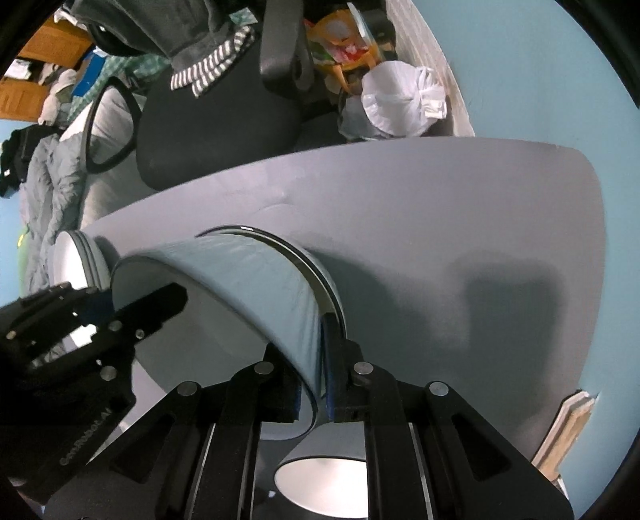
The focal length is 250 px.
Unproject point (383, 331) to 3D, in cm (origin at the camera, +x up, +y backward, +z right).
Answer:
(-4.9, -15.9, 5.0)

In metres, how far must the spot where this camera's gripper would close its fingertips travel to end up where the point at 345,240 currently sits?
0.061

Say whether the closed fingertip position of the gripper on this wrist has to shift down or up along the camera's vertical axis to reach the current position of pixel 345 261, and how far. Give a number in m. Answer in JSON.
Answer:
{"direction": "up", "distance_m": 0.035}

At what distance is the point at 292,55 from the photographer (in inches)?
8.26

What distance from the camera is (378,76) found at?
1.385 feet

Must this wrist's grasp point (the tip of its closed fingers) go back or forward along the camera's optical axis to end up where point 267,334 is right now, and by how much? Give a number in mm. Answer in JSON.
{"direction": "back", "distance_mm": 55}

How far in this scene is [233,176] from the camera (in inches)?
6.98

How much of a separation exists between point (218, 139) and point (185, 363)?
0.427 metres

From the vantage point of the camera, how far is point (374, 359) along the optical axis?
163mm

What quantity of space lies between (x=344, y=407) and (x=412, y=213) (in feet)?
0.404

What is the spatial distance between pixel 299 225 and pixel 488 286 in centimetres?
13.8

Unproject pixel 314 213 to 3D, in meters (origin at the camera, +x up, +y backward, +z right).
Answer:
(0.030, -0.163, 0.003)

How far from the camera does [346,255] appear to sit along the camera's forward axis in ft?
0.526

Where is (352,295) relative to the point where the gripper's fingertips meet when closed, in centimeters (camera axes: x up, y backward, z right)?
(1.2, -3.3, 2.7)

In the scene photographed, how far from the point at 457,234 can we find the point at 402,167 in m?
0.056

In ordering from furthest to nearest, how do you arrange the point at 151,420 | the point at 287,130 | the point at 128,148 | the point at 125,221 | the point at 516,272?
the point at 128,148 → the point at 287,130 → the point at 125,221 → the point at 516,272 → the point at 151,420

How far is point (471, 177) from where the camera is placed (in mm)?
131

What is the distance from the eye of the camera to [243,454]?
0.137 ft

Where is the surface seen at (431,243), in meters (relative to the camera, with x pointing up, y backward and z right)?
(0.010, -0.145, 0.077)

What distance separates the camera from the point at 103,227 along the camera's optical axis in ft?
0.776

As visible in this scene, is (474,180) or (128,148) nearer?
(474,180)

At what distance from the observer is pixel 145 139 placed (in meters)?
0.468

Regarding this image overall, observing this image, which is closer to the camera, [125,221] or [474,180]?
[474,180]

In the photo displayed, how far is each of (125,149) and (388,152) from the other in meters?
0.667

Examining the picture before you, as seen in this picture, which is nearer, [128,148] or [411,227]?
[411,227]

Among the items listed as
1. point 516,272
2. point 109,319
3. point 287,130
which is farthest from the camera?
point 287,130

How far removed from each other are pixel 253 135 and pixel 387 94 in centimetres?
30.0
